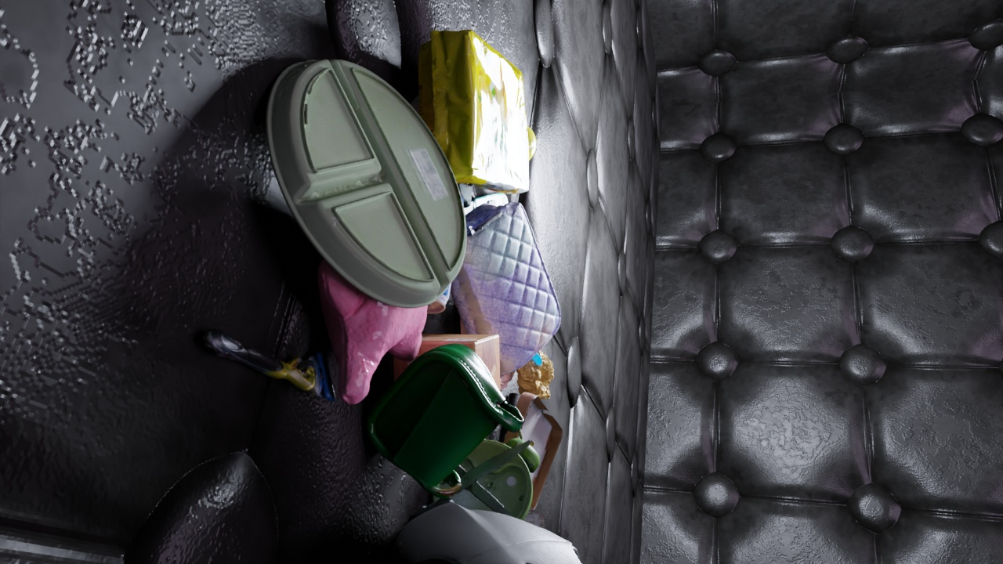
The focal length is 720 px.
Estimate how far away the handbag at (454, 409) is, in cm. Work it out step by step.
Edge pixels: (382, 456), (490, 373)
Physical span parallel to the image plane ≈ 13.2 cm
Apparent span = √((490 - 382)² + (456 - 373)²) = 136 px
Depth = focal length × physical span / apparent span = 720 × 13.2 / 136 = 69.9 cm
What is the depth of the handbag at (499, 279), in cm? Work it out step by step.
Edge pixels: (472, 211), (526, 363)
Physical span parallel to the image plane ≈ 20.2 cm
Apparent span = √((526 - 472)² + (363 - 211)²) = 161 px
Depth = focal length × physical span / apparent span = 720 × 20.2 / 161 = 90.3 cm
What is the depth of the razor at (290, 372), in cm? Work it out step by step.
Edge pixels: (201, 335), (333, 386)
Physical span parallel to the image plane ≈ 10.6 cm
Apparent span = √((333 - 201)² + (386 - 335)²) = 142 px
Depth = focal length × physical span / apparent span = 720 × 10.6 / 142 = 53.7 cm
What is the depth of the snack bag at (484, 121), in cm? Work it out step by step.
Edge pixels: (463, 29), (498, 192)
Physical span parallel to the image plane ≈ 19.2 cm
Apparent span = √((498 - 463)² + (192 - 29)²) = 167 px
Depth = focal length × physical span / apparent span = 720 × 19.2 / 167 = 82.8 cm
